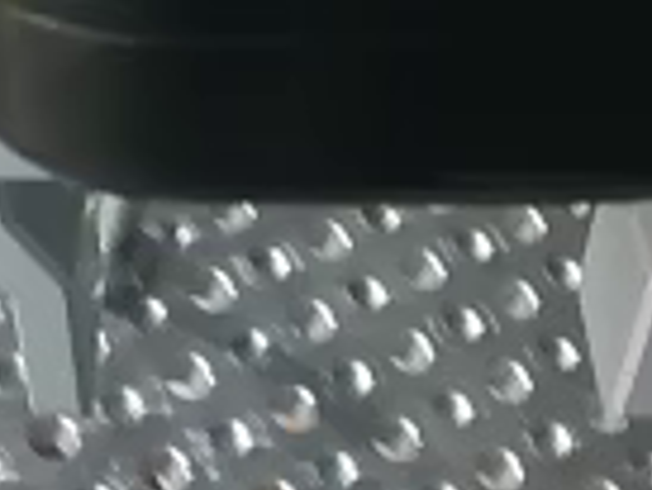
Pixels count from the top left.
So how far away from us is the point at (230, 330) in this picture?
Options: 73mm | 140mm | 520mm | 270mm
270mm
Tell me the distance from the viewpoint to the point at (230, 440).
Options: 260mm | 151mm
260mm
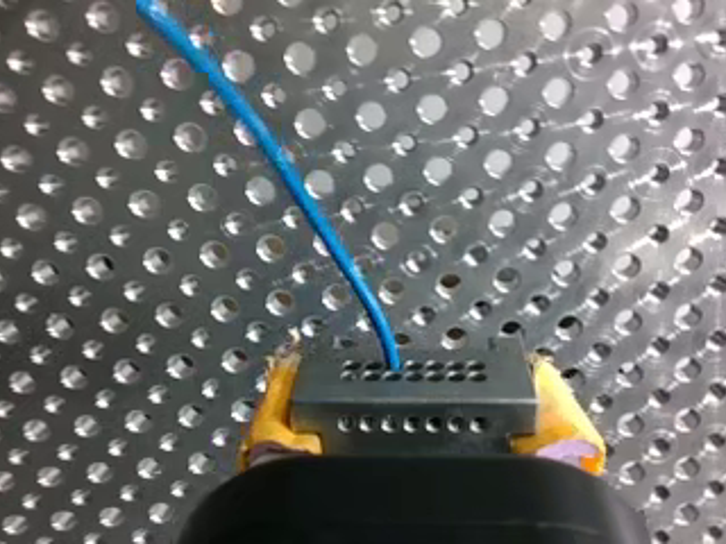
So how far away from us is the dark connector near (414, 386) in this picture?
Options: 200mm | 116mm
116mm
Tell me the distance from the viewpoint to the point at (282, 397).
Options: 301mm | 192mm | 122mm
122mm
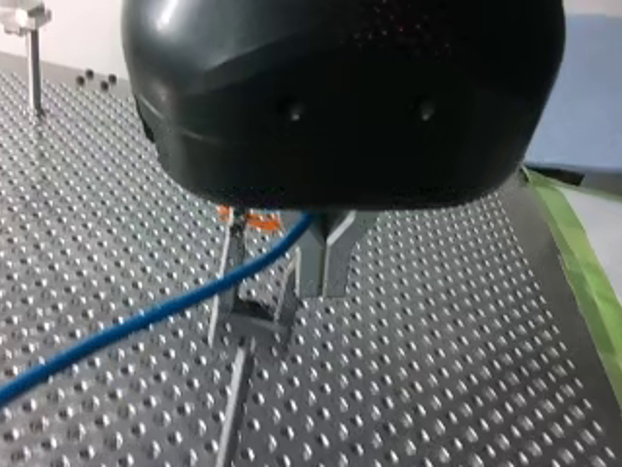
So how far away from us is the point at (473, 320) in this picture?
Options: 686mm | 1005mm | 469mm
469mm
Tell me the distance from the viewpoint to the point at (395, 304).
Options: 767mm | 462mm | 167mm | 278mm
462mm
